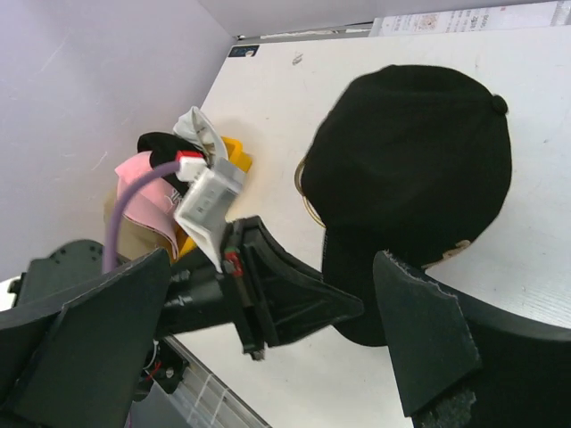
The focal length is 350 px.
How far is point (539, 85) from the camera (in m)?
0.477
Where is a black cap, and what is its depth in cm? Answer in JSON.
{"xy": [407, 174], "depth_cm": 24.6}
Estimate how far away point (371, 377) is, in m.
0.471
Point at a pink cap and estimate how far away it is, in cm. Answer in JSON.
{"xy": [152, 207], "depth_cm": 65.1}
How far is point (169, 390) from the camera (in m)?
0.656
